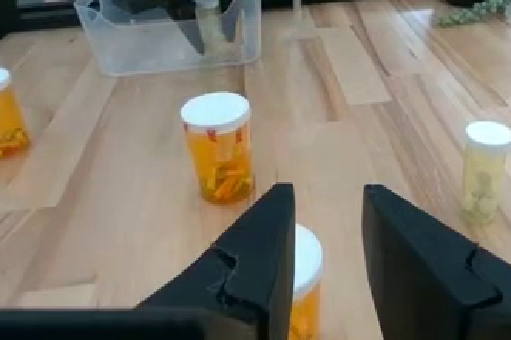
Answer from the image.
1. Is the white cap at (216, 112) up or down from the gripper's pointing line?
down
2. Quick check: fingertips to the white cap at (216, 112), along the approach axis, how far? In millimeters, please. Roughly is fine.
209
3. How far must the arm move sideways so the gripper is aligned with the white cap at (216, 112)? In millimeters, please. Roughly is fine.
left by 58
